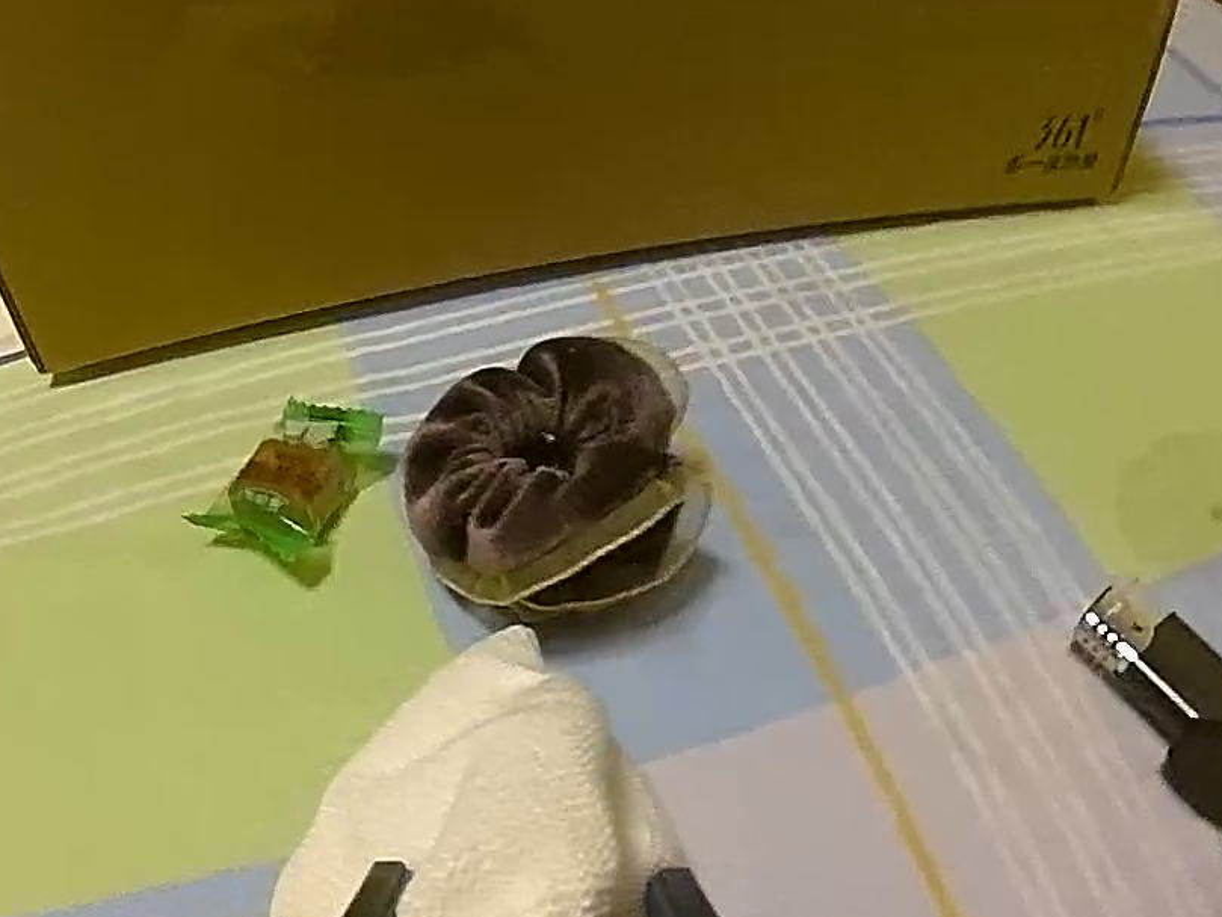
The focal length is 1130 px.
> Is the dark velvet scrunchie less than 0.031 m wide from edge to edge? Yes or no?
No
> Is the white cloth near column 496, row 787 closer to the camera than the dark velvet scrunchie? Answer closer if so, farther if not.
closer
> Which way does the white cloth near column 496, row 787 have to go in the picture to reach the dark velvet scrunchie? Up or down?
up
